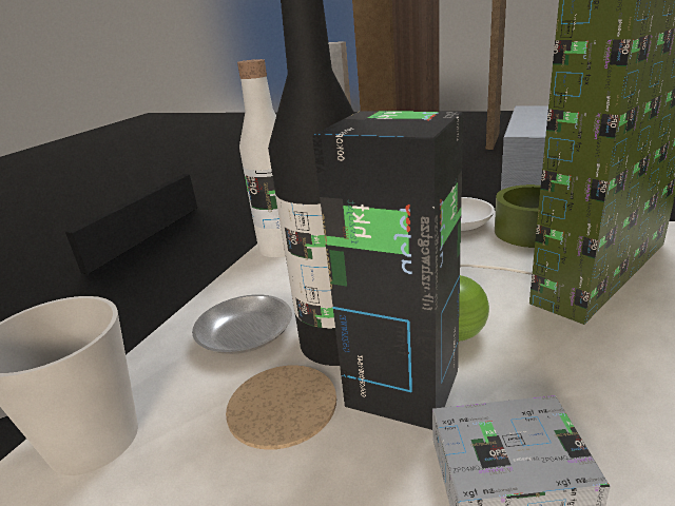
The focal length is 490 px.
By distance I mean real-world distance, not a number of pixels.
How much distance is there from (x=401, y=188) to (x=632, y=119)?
0.23 metres

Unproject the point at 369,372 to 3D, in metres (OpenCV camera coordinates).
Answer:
(0.023, 0.086, 0.348)

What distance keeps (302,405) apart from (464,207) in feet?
1.35

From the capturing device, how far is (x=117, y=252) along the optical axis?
2393 mm

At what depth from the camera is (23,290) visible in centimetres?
217.6

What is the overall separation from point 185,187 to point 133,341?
1.25 metres

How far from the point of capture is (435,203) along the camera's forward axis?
0.878 feet

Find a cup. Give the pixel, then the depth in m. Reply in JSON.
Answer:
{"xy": [68, 391], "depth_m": 0.310}

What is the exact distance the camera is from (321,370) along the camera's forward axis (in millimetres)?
418

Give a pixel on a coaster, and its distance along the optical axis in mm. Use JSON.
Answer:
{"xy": [281, 407], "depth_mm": 379}

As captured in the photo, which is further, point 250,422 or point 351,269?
point 250,422

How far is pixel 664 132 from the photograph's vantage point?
1.431ft

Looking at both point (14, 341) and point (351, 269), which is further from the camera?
point (14, 341)

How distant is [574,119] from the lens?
14.79 inches

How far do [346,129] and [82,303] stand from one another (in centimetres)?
23.6

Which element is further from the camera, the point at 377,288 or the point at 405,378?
the point at 405,378

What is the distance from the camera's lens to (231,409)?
1.255 feet

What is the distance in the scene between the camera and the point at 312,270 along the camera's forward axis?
0.38 metres

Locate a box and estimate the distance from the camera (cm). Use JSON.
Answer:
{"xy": [515, 455], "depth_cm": 28.5}

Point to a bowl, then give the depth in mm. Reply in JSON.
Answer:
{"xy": [242, 324], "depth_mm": 487}

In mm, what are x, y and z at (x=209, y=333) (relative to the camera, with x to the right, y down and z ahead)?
(-123, 77, 473)
